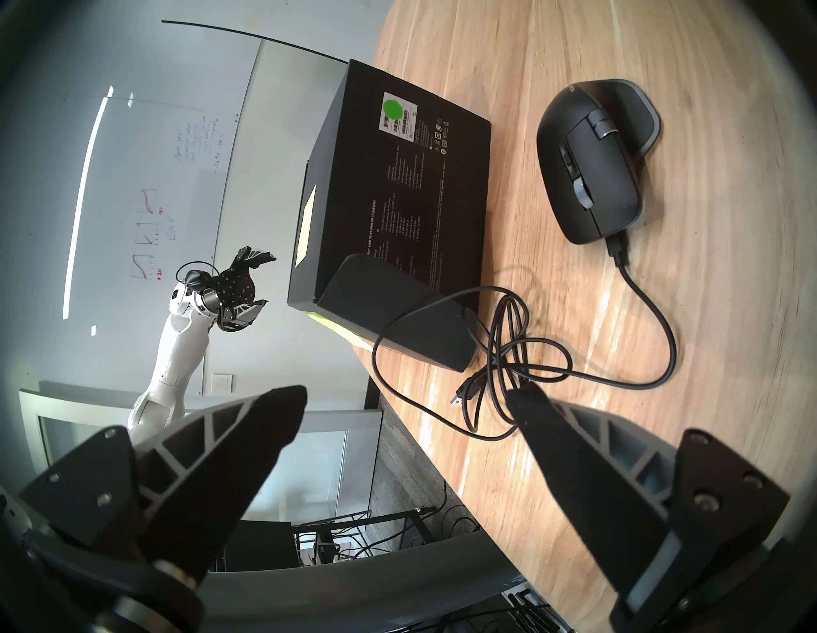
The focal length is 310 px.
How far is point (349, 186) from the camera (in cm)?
24.1
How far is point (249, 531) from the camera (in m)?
1.13
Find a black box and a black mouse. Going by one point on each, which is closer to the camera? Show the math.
Black box: pixel (395, 181), depth ≈ 25.9 cm
Black mouse: pixel (600, 128), depth ≈ 15.3 cm
Comparison: 15.3 < 25.9
Closer to the camera: black mouse
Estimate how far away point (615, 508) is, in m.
0.05
